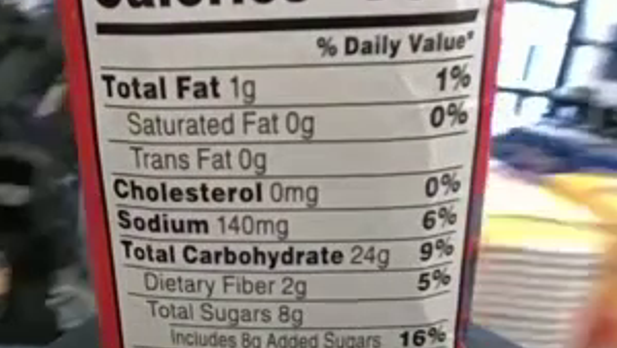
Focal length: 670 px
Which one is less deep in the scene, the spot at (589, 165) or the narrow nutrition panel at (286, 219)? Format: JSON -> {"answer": "narrow nutrition panel at (286, 219)"}
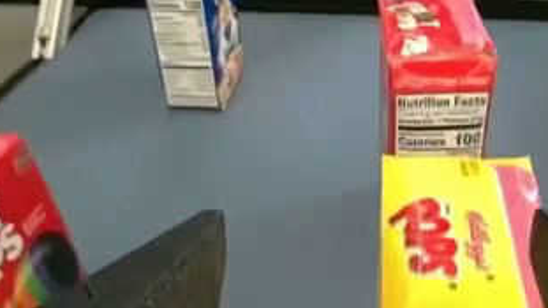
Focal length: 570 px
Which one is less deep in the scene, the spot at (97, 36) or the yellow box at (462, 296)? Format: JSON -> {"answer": "yellow box at (462, 296)"}
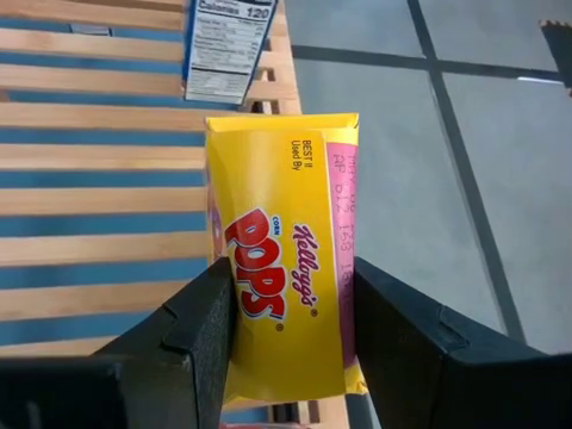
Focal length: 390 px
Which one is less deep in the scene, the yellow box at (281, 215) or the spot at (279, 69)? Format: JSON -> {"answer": "yellow box at (281, 215)"}
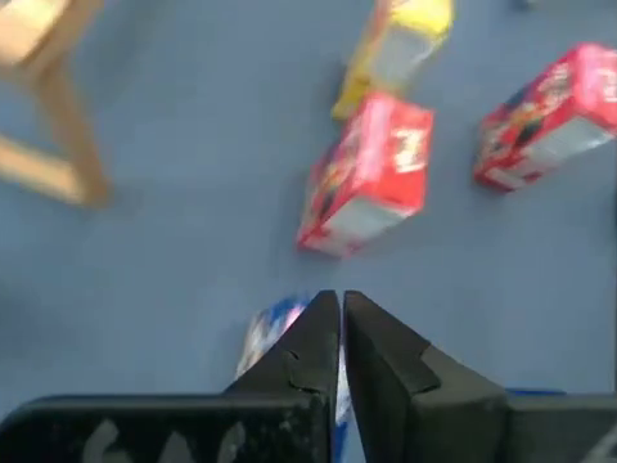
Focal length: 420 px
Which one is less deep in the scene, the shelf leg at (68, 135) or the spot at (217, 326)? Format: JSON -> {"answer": "shelf leg at (68, 135)"}
